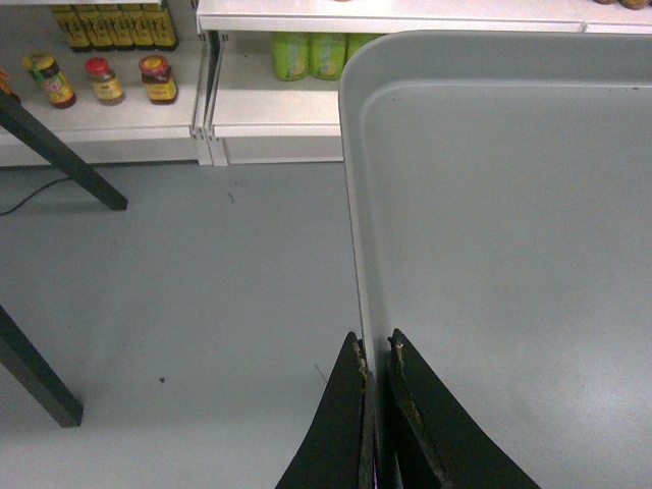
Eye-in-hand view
At what distance from the camera does point (519,285) appear?
11.6 cm

At what distance from the camera does point (611,104) appear?
16.0 cm

At what distance from the camera does point (73,39) appear?
118.3 cm

